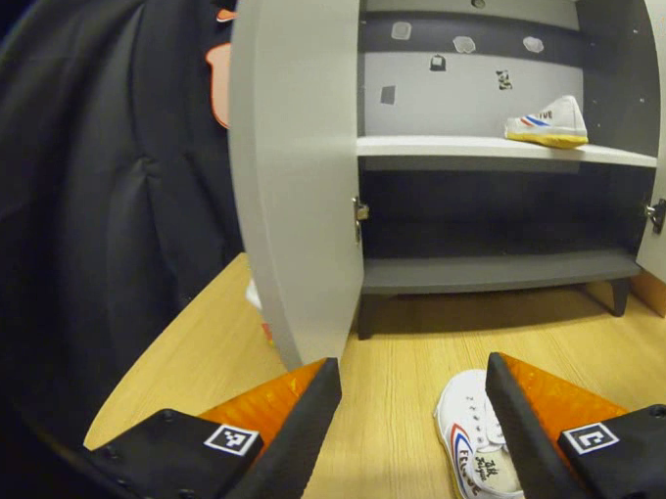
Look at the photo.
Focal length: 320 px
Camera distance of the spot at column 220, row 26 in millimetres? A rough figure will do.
649
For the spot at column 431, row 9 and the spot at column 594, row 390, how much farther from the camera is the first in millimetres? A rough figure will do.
161
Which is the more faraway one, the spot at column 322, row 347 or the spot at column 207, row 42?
spot at column 207, row 42
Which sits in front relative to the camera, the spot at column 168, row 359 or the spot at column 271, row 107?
spot at column 271, row 107
